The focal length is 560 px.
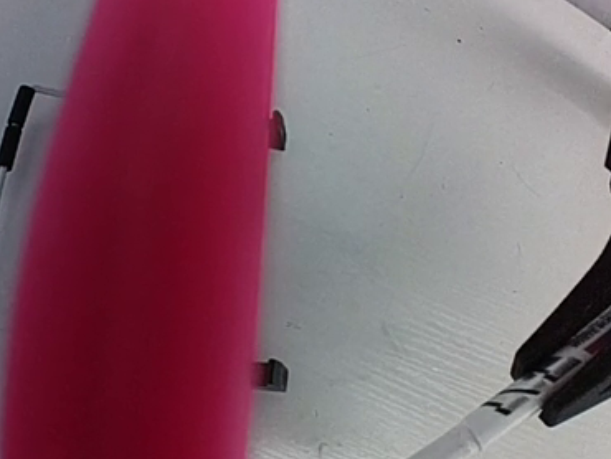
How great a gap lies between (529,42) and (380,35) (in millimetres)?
182

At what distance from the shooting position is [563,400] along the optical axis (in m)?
0.125

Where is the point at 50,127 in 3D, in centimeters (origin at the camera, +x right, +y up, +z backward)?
(-16.2, 6.5, -33.0)

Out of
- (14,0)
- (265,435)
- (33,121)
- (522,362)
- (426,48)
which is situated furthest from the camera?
(426,48)

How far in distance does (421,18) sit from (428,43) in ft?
0.104

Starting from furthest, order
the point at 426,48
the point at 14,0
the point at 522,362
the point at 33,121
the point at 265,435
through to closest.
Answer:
1. the point at 426,48
2. the point at 14,0
3. the point at 33,121
4. the point at 265,435
5. the point at 522,362

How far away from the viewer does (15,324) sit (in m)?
0.273

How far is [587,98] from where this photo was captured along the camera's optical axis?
0.517 m

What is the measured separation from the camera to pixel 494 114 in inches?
17.94

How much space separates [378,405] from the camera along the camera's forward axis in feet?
1.046

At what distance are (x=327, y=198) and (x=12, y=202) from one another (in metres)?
0.199

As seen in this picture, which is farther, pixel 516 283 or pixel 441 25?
pixel 441 25

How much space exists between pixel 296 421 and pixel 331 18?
316 millimetres

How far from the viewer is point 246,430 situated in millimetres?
289

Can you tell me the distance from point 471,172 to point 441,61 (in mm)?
110

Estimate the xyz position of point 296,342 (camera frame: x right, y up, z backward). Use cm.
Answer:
(-0.4, -6.5, -32.0)

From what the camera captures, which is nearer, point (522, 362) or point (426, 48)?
point (522, 362)

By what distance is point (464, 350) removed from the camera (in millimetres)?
352

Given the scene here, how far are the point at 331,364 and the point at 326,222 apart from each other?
3.60 inches

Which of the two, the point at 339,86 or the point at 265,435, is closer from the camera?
the point at 265,435

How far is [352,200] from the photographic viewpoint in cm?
37.3

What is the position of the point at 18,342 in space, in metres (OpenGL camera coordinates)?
(-0.150, -0.062, -0.268)

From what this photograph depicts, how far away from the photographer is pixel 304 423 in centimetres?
30.1
